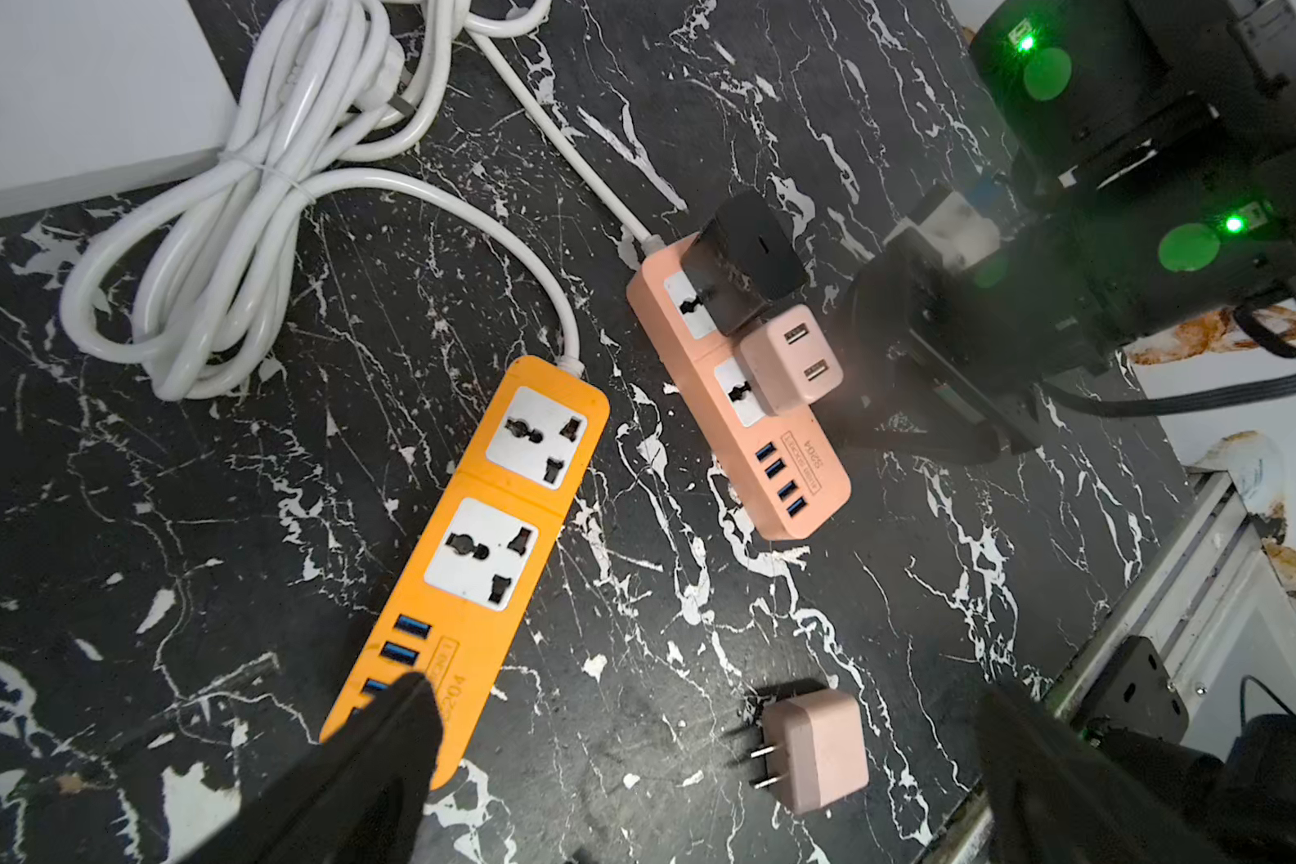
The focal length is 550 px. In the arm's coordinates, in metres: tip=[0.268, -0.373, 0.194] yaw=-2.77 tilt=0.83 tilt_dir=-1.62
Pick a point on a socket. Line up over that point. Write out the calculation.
Socket: at (775, 452)
Spot straight below the gripper: (552, 620)
Offset right in the image ≈ 0.099 m
Offset up in the image ≈ 0.074 m
Image right, in the arm's axes = (cos(yaw), sin(yaw)) = (cos(-2.77), sin(-2.77)) = (-0.932, -0.363)
Image up, in the arm's axes = (-sin(yaw), cos(yaw)) = (0.363, -0.932)
Move = offset right × image right + offset up × image up = 0.099 × (-0.932, -0.363) + 0.074 × (0.363, -0.932) = (-0.065, -0.105) m
Goal = tip + move = (0.268, -0.373) + (-0.065, -0.105) = (0.203, -0.478) m
Distance to move = √((-0.065)² + (-0.105)²) = 0.123 m
Lined up to begin with (within 0.02 m)? 0.123 ≥ 0.02, so no
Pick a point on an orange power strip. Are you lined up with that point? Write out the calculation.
Orange power strip: at (448, 622)
Spot straight below the gripper: (552, 620)
Offset right in the image ≈ -0.043 m
Offset up in the image ≈ 0.003 m
Image right, in the arm's axes = (cos(yaw), sin(yaw)) = (cos(-2.77), sin(-2.77)) = (-0.932, -0.363)
Image up, in the arm's axes = (-sin(yaw), cos(yaw)) = (0.363, -0.932)
Move = offset right × image right + offset up × image up = -0.043 × (-0.932, -0.363) + 0.003 × (0.363, -0.932) = (0.041, 0.013) m
Goal = tip + move = (0.268, -0.373) + (0.041, 0.013) = (0.309, -0.360) m
Distance to move = √(0.041² + 0.013²) = 0.043 m
Lined up (within 0.02 m)? 0.043 ≥ 0.02, so no
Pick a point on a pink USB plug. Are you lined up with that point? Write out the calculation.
Pink USB plug: at (787, 353)
Spot straight below the gripper: (552, 620)
Offset right in the image ≈ 0.080 m
Offset up in the image ≈ 0.107 m
Image right, in the arm's axes = (cos(yaw), sin(yaw)) = (cos(-2.77), sin(-2.77)) = (-0.932, -0.363)
Image up, in the arm's axes = (-sin(yaw), cos(yaw)) = (0.363, -0.932)
Move = offset right × image right + offset up × image up = 0.080 × (-0.932, -0.363) + 0.107 × (0.363, -0.932) = (-0.036, -0.129) m
Goal = tip + move = (0.268, -0.373) + (-0.036, -0.129) = (0.232, -0.502) m
Distance to move = √((-0.036)² + (-0.129)²) = 0.134 m
Lined up (within 0.02 m)? 0.134 ≥ 0.02, so no
